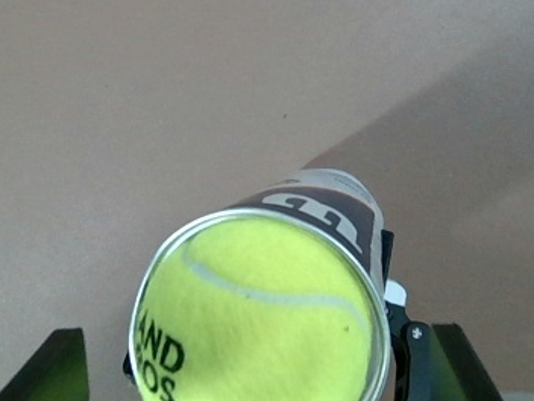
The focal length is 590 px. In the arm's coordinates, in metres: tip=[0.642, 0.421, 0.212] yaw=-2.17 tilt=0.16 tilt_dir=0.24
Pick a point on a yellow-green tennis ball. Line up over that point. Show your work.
Yellow-green tennis ball: at (252, 336)
Spot straight below the gripper: (258, 336)
Gap right in the picture ~ 0.000 m
Gap up in the picture ~ 0.004 m
Picture right, in the arm's axes = (cos(yaw), sin(yaw)) = (cos(-2.17), sin(-2.17)) = (-0.564, -0.826)
Picture up, in the arm's axes = (-sin(yaw), cos(yaw)) = (0.826, -0.564)
Move = gap right * picture right + gap up * picture up = 0.000 * (-0.564, -0.826) + 0.004 * (0.826, -0.564) = (0.003, -0.002) m
Target = tip + move = (0.642, 0.421) + (0.003, -0.002) = (0.645, 0.419) m
Distance to move = sqrt(0.003**2 + (-0.002)**2) = 0.004 m
Lined up already (within 0.02 m)? 0.004 < 0.02, so yes
